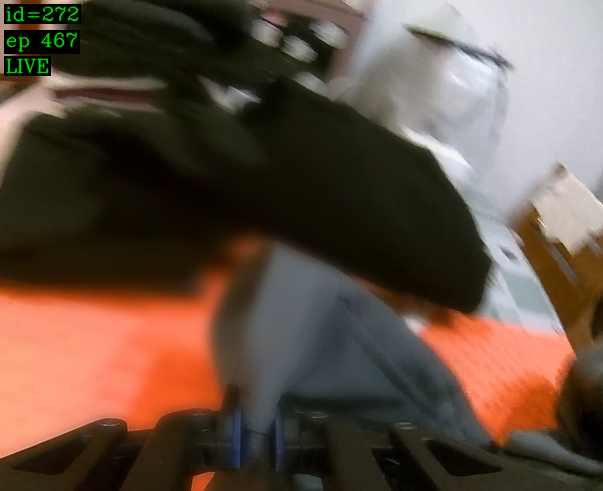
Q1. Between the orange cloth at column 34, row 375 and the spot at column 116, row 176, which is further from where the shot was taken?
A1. The spot at column 116, row 176

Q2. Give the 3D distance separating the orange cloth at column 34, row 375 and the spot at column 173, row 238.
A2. Approx. 16 centimeters

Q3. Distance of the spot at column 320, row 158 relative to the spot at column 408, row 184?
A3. Approx. 11 centimeters

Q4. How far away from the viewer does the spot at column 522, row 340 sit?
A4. Approx. 49 centimeters

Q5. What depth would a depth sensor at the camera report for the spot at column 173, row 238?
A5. Approx. 32 centimeters

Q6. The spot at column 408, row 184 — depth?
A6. Approx. 44 centimeters

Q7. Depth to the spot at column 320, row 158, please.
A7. Approx. 39 centimeters

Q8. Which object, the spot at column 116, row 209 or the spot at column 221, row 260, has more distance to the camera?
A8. The spot at column 221, row 260

